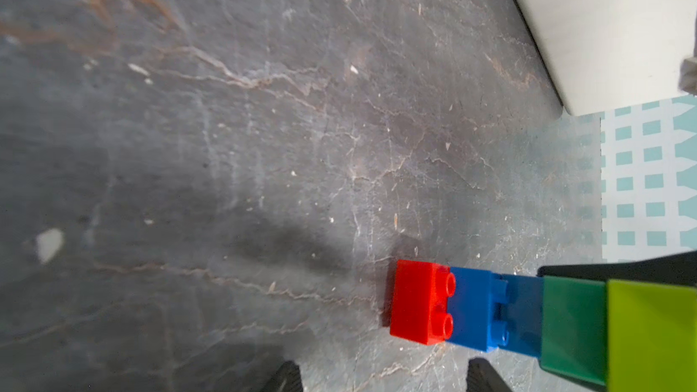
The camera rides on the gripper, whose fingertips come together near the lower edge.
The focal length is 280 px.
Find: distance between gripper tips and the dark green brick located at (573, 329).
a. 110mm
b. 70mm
b. 70mm
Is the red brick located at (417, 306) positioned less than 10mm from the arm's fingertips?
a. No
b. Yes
a. No
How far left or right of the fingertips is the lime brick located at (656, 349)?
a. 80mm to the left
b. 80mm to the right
b. 80mm to the right
